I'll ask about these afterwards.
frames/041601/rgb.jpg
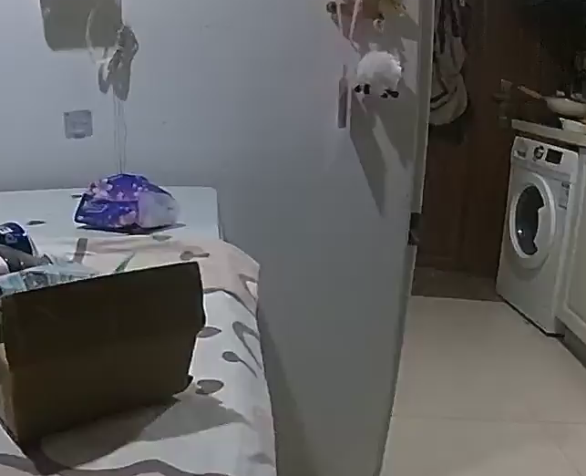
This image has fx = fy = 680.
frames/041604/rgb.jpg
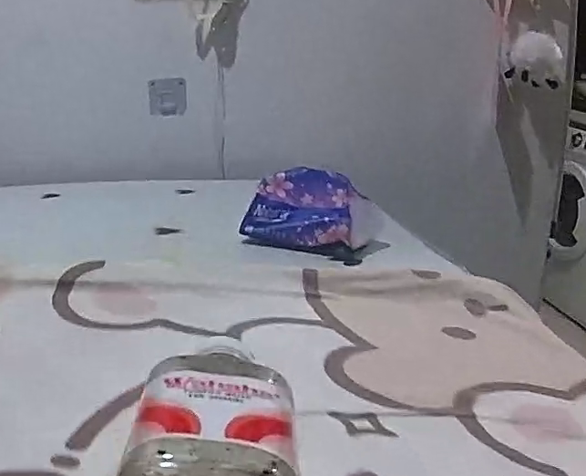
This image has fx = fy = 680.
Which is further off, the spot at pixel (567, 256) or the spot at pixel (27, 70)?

spot at pixel (567, 256)

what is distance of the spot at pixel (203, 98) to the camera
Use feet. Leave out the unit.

3.4

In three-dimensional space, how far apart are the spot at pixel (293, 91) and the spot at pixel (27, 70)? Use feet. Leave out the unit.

1.3

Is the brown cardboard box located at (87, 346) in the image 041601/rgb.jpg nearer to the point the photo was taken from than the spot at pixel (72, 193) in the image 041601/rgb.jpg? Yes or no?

Yes.

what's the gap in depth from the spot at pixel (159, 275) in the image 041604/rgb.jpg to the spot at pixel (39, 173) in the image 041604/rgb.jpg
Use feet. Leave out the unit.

1.7

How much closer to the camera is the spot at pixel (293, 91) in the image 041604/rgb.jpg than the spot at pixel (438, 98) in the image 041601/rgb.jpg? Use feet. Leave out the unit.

8.0

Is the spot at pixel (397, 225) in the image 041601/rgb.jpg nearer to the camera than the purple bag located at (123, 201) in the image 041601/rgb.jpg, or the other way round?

purple bag located at (123, 201) in the image 041601/rgb.jpg

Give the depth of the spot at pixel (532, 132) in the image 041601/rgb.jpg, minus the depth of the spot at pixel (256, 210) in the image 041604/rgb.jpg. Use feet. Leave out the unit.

8.2

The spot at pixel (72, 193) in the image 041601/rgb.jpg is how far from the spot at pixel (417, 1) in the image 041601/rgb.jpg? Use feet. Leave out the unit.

2.6

